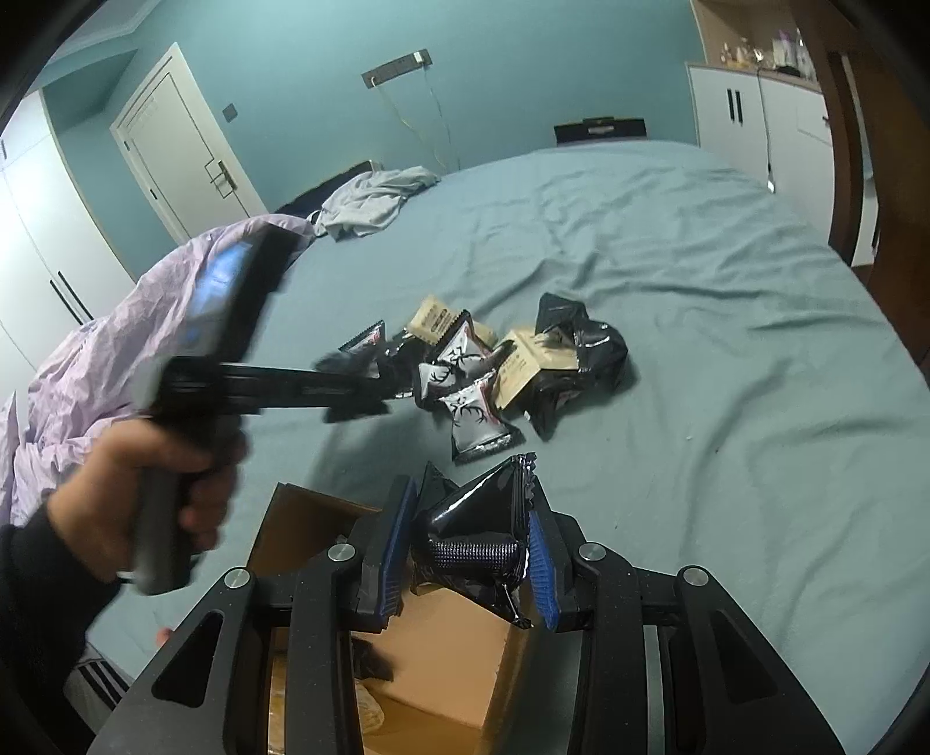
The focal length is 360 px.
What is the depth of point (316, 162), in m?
1.519
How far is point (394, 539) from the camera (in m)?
0.081
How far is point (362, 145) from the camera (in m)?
1.448
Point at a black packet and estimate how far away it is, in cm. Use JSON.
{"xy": [479, 431], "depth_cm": 27.4}
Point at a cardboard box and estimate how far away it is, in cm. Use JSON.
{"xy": [453, 656], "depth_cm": 18.5}
